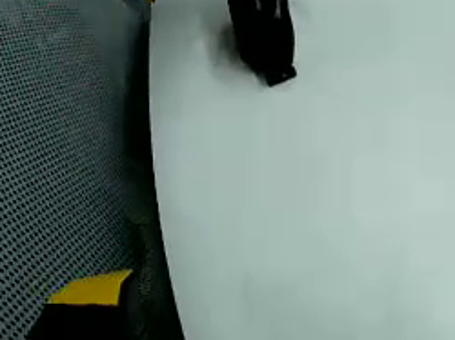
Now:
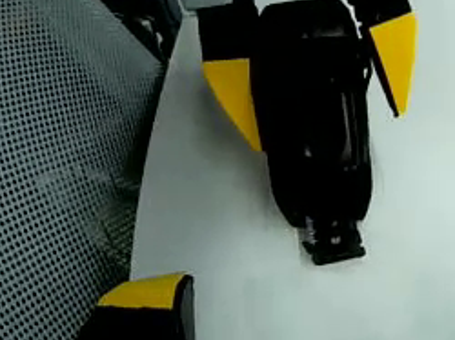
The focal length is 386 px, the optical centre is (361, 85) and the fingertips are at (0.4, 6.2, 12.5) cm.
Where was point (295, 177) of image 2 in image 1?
[254, 32]
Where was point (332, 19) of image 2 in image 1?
out of view
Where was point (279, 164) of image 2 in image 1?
[238, 17]
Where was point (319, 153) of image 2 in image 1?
[264, 6]
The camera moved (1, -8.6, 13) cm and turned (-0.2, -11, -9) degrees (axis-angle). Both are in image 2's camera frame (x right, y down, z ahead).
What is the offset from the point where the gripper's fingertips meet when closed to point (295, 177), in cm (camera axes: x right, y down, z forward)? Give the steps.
Same point in image 1: (254, 32)
Lens distortion: small
Without the rotation = (254, 32) rotated by (0.2, 11, 9) degrees = (340, 22)
Parallax in y = 22 − 177 = -155 px
Pixels from centre = 22 − 85 = -63 px
Depth = (focal length × move down − pixels from centre × move ahead) / parallax = (386 × (-8.6) − (-63) × 13) / (-155) = (-3319.6 − (-819)) / (-155) = -2500.6 / (-155) = 16.1 cm
Right of the camera = (x − centre x) × depth / focal length = (295 − 361) × 16.1 / 386 = -2.8 cm
Down from the camera = (y − centre y) × depth / focal length = (177 − 85) × 16.1 / 386 = 3.8 cm
Offset = (right, down, depth) − fingertips = (-2.8, 3.8, 16.1) − (0.4, 6.2, 12.5) = (-3.2, -2.4, 3.6) cm
Between the fingers? no
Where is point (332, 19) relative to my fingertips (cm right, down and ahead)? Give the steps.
Same point in image 1: out of view, so can't triangulate
Estimated depth ≈ 15.4 cm
Right of the camera = (x − centre x) × depth / focal length = (332 − 361) × 15.4 / 386 = -1.2 cm
Down from the camera = (y − centre y) × depth / focal length = (19 − 85) × 15.4 / 386 = -2.6 cm
Offset = (right, down, depth) − fingertips = (-1.2, -2.6, 15.4) − (0.4, 6.2, 12.5) = (-1.6, -8.8, 2.9) cm
Between the fingers? no
